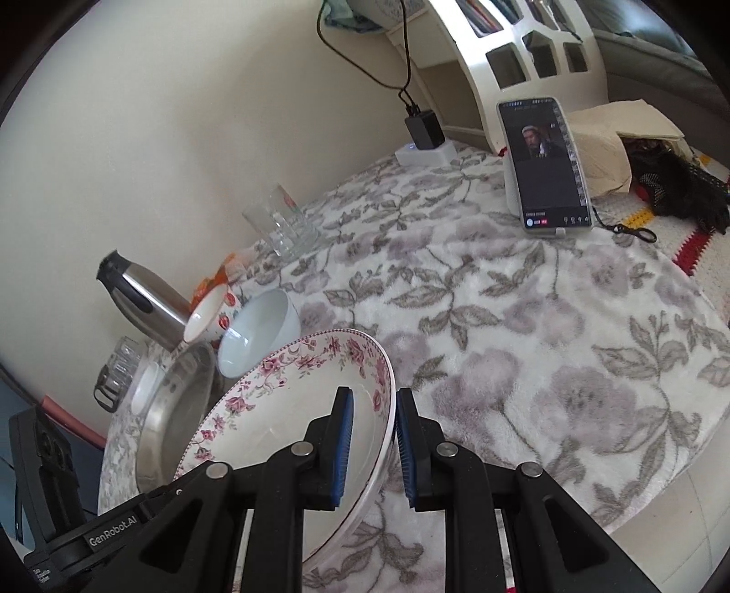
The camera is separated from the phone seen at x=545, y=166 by 8.0 in.
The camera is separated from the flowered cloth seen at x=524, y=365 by 6.9 in.
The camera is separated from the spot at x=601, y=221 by 7.7 in.
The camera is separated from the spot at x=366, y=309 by 11.3 in.
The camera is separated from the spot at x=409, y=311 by 10.2 in.
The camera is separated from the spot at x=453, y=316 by 9.1 in.
